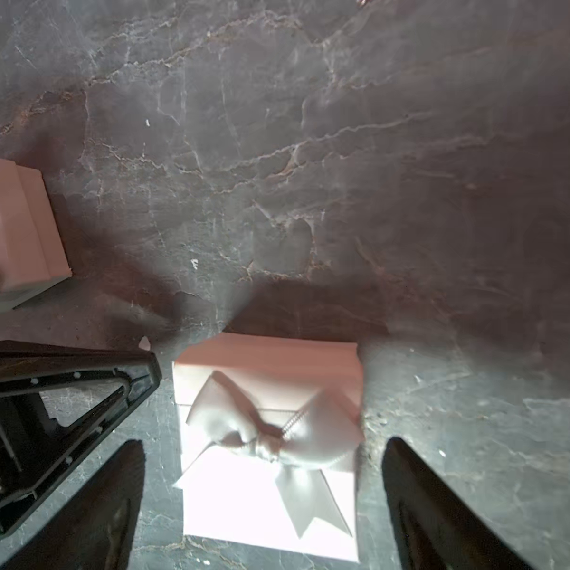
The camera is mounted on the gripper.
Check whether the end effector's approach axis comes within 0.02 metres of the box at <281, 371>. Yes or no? Yes.
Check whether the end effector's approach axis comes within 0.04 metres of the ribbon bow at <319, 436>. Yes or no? Yes.
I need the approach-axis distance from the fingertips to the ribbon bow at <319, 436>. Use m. Approximately 0.016 metres.
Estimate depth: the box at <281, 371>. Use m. Approximately 0.123 metres.
